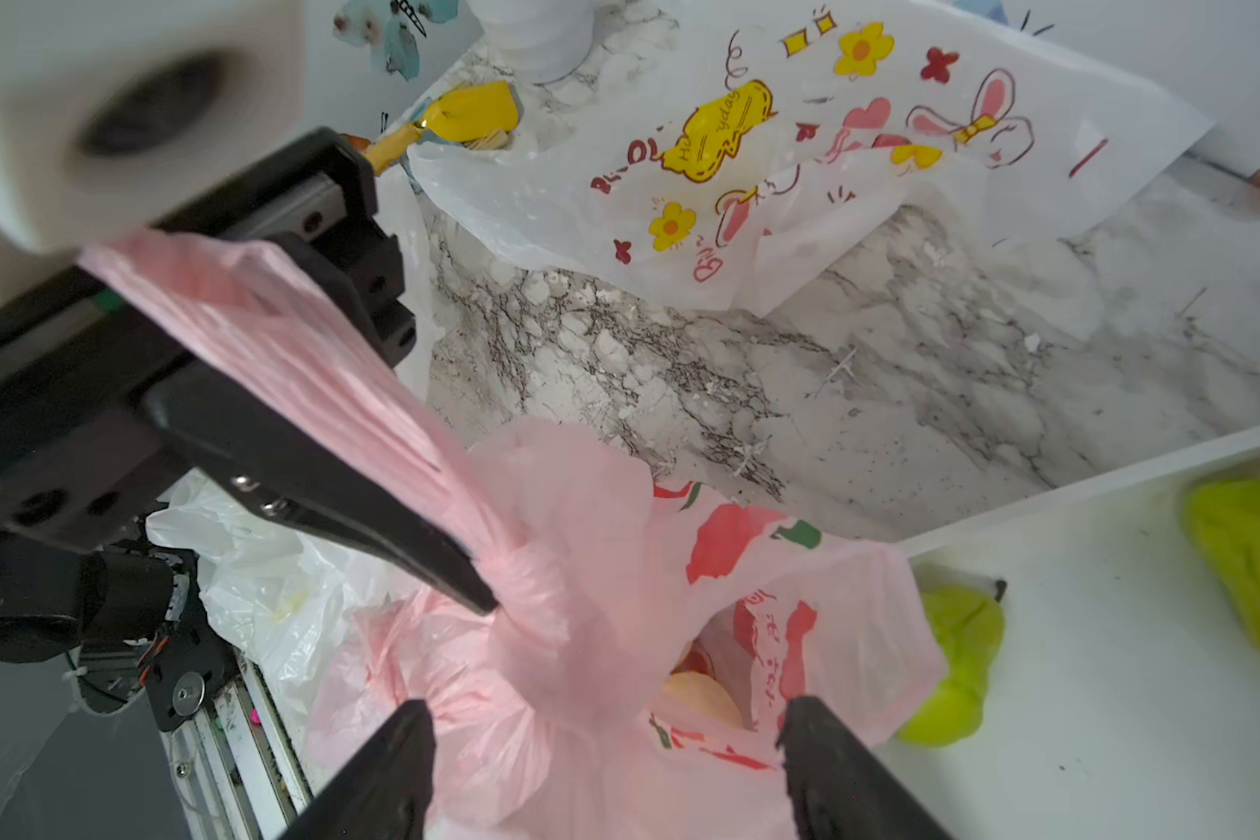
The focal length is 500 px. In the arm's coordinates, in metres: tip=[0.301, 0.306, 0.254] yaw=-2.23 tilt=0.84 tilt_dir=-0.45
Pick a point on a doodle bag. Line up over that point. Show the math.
Doodle bag: at (804, 155)
Spot straight below the gripper: (684, 669)
Offset right in the image ≈ 0.095 m
Offset up in the image ≈ 0.282 m
Image right, in the arm's axes = (cos(yaw), sin(yaw)) = (cos(-2.23), sin(-2.23)) = (-0.612, -0.790)
Image up, in the arm's axes = (-sin(yaw), cos(yaw)) = (0.790, -0.612)
Move = offset right × image right + offset up × image up = 0.095 × (-0.612, -0.790) + 0.282 × (0.790, -0.612) = (0.165, -0.248) m
Target = tip + move = (0.301, 0.306) + (0.165, -0.248) = (0.466, 0.058) m
Length of the move = √(0.165² + (-0.248)²) = 0.298 m
Lined up before moving (within 0.02 m)? 0.298 ≥ 0.02, so no
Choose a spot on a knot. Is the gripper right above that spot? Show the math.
Knot: at (534, 589)
Spot straight below the gripper: (684, 669)
Offset right in the image ≈ -0.013 m
Offset up in the image ≈ 0.024 m
Image right, in the arm's axes = (cos(yaw), sin(yaw)) = (cos(-2.23), sin(-2.23)) = (-0.612, -0.790)
Image up, in the arm's axes = (-sin(yaw), cos(yaw)) = (0.790, -0.612)
Move = offset right × image right + offset up × image up = -0.013 × (-0.612, -0.790) + 0.024 × (0.790, -0.612) = (0.027, -0.004) m
Target = tip + move = (0.301, 0.306) + (0.027, -0.004) = (0.328, 0.302) m
Length of the move = √(0.027² + (-0.004)²) = 0.027 m
Lined up (within 0.02 m)? 0.027 ≥ 0.02, so no
